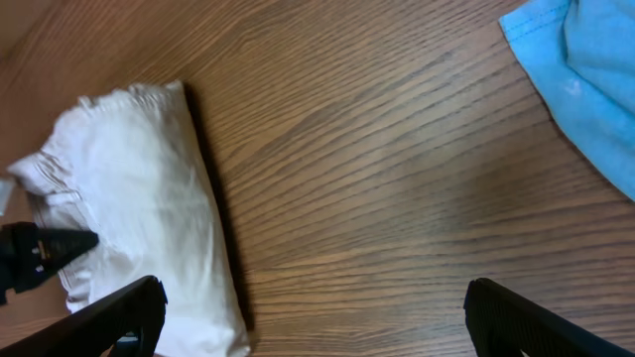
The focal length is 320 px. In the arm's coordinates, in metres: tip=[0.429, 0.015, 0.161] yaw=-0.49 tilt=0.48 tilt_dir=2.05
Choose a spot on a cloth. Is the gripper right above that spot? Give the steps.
Cloth: pixel (570, 35)
Where the gripper would land: (402, 189)
Offset right in the image ≈ 0.091 m
Offset up in the image ≈ 0.101 m
Image right, in the arm's axes = (cos(yaw), sin(yaw)) = (cos(-0.49), sin(-0.49)) = (0.882, -0.471)
Image up, in the arm's axes = (-sin(yaw), cos(yaw)) = (0.471, 0.882)
Move = offset right × image right + offset up × image up = 0.091 × (0.882, -0.471) + 0.101 × (0.471, 0.882) = (0.128, 0.046) m
Target = tip + move = (0.429, 0.015) + (0.128, 0.046) = (0.557, 0.061) m
Length of the move = √(0.128² + 0.046²) = 0.136 m
Lined up (within 0.02 m)? 0.136 ≥ 0.02, so no
